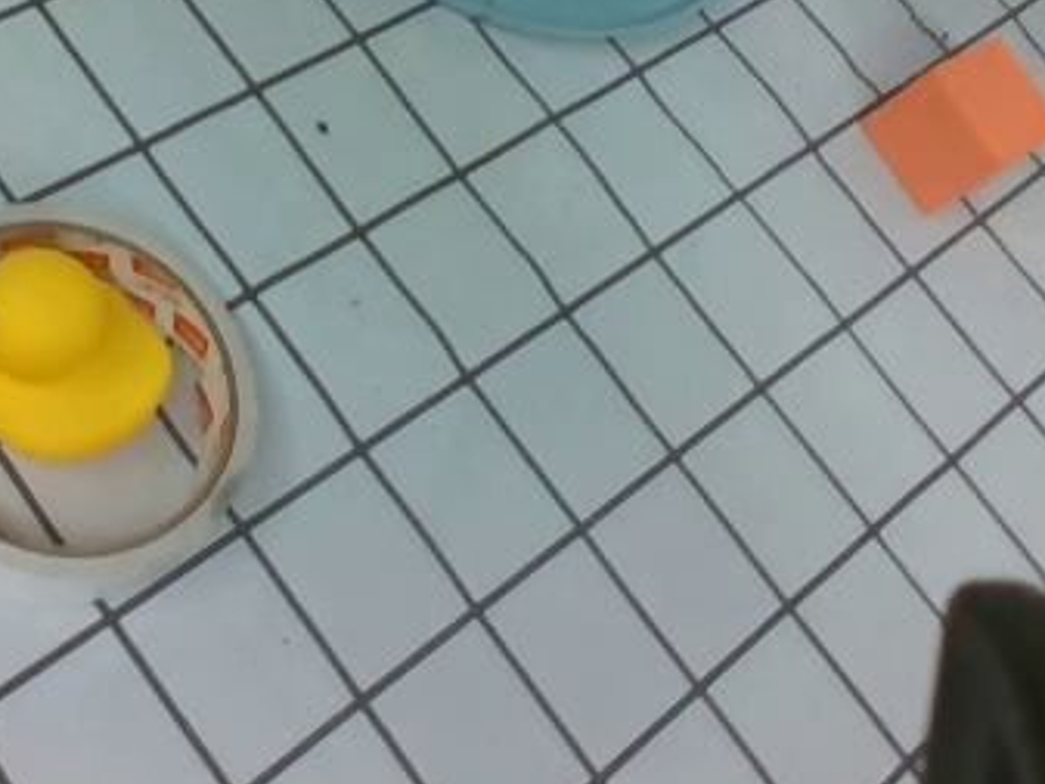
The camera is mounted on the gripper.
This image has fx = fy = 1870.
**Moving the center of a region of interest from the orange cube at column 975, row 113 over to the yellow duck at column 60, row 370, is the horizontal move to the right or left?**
Left

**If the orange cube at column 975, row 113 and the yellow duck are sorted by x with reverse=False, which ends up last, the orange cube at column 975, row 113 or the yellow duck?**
The orange cube

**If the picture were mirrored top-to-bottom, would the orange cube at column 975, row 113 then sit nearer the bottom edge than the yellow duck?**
Yes

